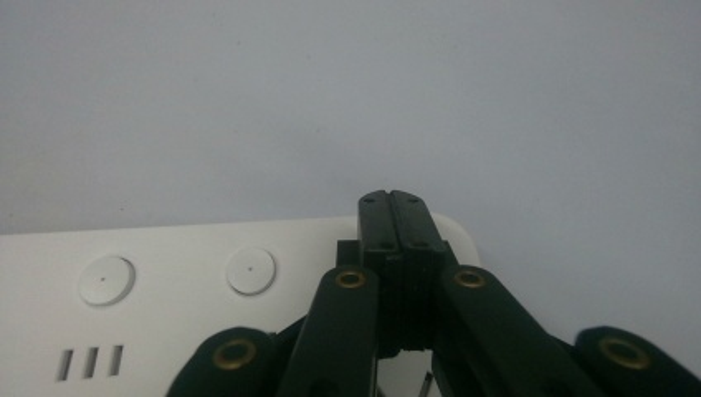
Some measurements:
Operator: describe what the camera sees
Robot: A dark gripper is over a white panel with round discs and small slots, against a plain pale grey surface.
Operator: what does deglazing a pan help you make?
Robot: a pan sauce
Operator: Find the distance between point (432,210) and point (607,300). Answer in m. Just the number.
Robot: 0.081
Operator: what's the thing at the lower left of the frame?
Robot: white panel with rounded corner
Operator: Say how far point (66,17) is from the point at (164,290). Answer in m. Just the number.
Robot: 0.177
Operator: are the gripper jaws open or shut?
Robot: The jaws are shut, with the tips together.
